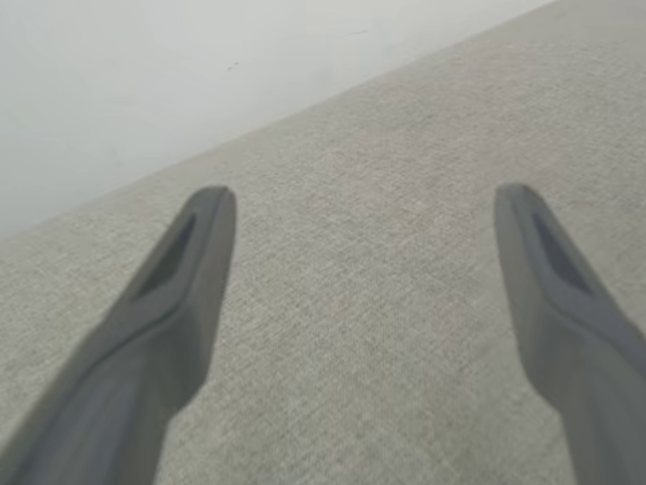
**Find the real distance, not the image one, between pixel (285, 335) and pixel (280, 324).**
That's roughly 6 mm.

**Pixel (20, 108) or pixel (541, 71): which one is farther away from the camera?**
Pixel (20, 108).

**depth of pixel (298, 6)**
I'd estimate 546 mm.

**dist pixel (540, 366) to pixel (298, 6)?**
My estimate is 513 mm.

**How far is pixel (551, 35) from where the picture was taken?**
440 mm or so.

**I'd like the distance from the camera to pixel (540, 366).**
The depth is 83 mm.

